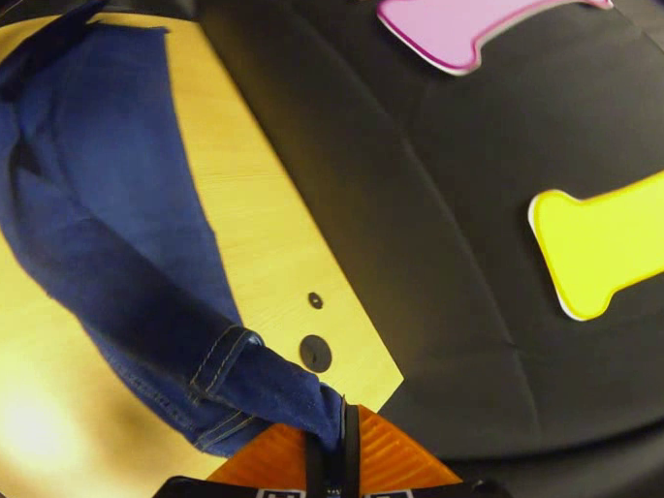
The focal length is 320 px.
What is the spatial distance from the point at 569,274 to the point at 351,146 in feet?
1.052

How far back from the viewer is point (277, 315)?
389mm

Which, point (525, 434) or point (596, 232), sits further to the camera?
point (525, 434)

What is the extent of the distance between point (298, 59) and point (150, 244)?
1.130 feet

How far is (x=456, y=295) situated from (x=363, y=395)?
22.5 centimetres

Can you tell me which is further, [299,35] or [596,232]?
[299,35]

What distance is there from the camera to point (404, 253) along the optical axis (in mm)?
402

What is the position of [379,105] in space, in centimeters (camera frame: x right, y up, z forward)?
(5.6, 19.6, 33.1)

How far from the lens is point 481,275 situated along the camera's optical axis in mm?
344

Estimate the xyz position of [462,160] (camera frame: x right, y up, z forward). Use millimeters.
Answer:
(141, 111, 304)

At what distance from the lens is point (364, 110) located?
1.143 ft

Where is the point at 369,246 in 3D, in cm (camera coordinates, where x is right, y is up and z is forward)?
(5.4, 0.4, 43.7)

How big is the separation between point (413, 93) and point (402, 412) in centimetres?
63.2

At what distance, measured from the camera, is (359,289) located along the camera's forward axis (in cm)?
48.9

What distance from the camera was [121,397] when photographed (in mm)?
202

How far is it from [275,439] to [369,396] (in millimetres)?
399

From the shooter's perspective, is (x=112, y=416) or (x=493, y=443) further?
(x=493, y=443)

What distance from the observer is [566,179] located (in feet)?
0.794

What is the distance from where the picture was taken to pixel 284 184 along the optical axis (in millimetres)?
497

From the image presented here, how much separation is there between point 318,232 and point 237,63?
0.384 m

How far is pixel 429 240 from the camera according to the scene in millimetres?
371
